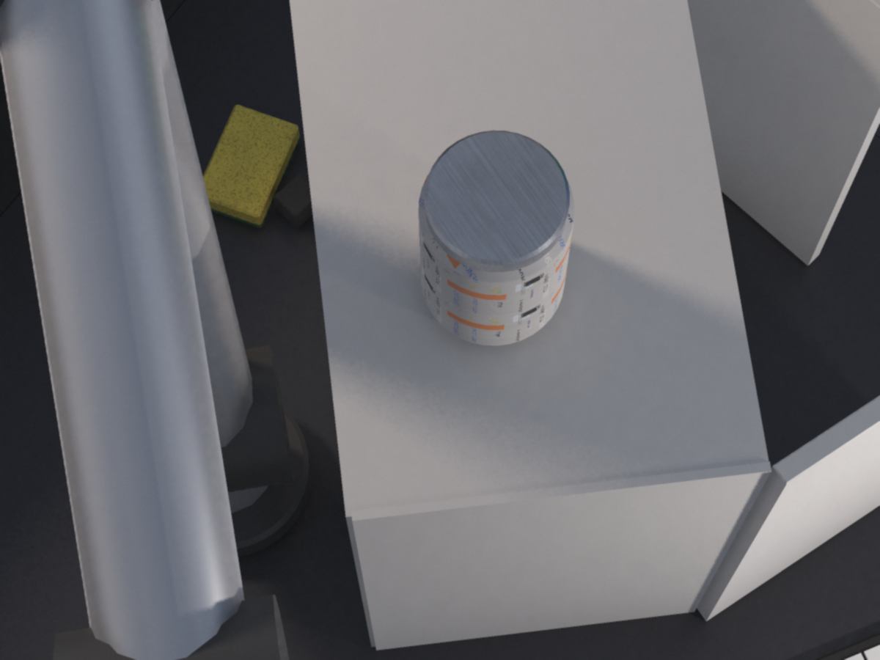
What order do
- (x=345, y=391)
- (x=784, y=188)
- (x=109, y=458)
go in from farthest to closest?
(x=784, y=188) > (x=345, y=391) > (x=109, y=458)

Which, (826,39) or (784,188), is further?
(784,188)

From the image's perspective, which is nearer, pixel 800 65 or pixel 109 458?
pixel 109 458

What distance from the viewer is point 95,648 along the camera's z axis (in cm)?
105.7

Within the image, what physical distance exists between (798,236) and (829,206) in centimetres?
9.0

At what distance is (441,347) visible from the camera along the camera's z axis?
1.296 meters

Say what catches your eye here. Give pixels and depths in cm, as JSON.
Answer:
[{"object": "jar", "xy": [495, 237], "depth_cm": 117.2}]

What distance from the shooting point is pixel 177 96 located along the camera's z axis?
121.0cm

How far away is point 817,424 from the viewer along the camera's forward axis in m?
1.722

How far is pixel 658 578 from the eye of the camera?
60.27 inches

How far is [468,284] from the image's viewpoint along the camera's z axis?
1.197 metres

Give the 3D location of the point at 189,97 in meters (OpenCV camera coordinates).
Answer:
(-0.215, -0.200, 1.819)

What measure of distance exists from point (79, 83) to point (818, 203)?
77.6cm

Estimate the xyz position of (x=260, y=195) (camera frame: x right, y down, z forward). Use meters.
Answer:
(-0.149, -0.112, 1.761)

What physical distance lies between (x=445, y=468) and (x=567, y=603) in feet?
1.131

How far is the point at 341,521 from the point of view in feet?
5.571

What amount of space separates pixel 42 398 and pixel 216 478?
695 mm

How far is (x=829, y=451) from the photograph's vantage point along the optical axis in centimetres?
127.4
